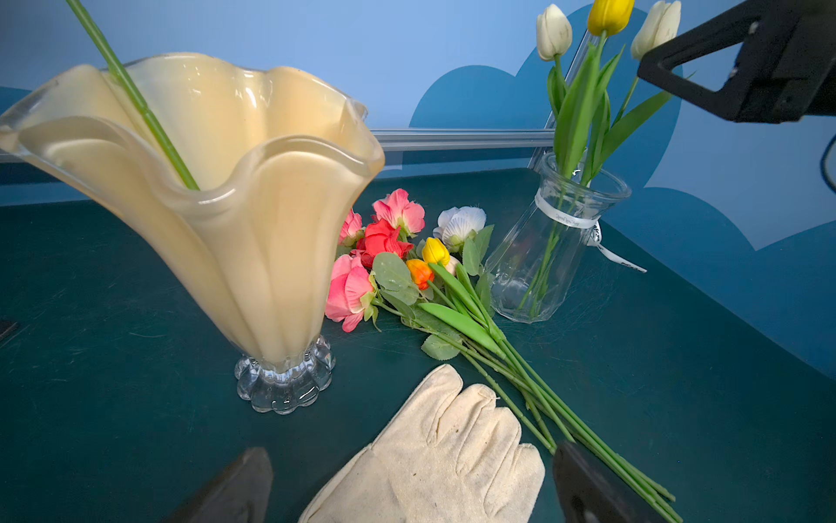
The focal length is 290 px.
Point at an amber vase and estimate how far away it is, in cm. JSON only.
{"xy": [217, 204], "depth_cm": 10.3}
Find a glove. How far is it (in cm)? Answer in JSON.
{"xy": [443, 462], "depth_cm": 25.3}
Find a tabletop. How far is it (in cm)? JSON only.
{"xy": [112, 317], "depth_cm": 28.7}
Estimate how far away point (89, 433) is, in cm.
22.4
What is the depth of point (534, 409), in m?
0.30
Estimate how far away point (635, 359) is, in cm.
38.2
